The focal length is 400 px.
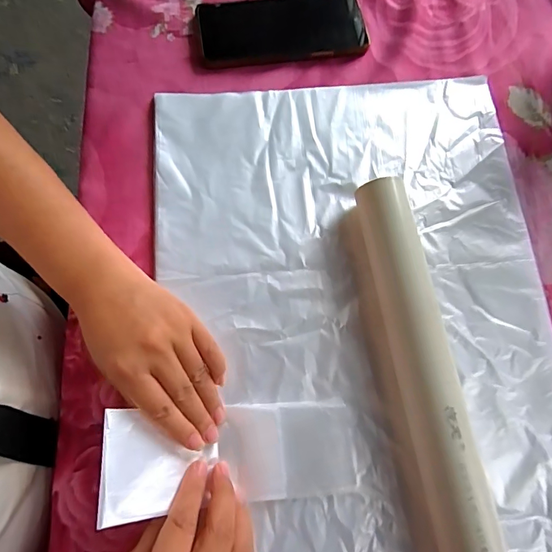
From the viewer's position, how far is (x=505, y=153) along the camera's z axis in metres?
0.36

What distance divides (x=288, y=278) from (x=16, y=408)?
0.733 feet

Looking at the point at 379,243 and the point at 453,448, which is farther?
the point at 379,243

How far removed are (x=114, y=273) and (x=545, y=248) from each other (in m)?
0.34

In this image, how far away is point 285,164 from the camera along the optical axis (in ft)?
1.15

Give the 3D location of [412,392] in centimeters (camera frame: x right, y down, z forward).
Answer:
(9.5, 8.2, 29.3)

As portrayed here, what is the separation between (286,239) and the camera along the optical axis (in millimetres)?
331

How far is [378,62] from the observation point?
386mm

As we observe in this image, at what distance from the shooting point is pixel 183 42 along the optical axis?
0.38 m

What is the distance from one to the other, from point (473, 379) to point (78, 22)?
4.018 feet

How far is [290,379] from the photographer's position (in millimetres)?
304

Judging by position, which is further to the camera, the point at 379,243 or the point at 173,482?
the point at 379,243

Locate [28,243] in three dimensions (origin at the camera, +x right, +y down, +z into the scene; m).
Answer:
(-0.170, -0.023, 0.266)

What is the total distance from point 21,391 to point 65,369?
1.30 inches

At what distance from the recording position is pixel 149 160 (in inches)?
13.70

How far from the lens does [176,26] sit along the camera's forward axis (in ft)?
1.26

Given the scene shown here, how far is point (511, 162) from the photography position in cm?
36.2

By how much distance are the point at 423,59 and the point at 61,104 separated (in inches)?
37.63

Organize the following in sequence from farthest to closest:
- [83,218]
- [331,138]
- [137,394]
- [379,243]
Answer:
[331,138]
[379,243]
[83,218]
[137,394]

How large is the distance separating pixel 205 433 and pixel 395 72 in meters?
0.36

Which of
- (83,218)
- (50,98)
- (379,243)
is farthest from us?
(50,98)

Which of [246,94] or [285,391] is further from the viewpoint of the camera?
[246,94]

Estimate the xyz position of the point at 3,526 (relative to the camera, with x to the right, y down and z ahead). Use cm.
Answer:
(-18.8, 17.2, 27.2)
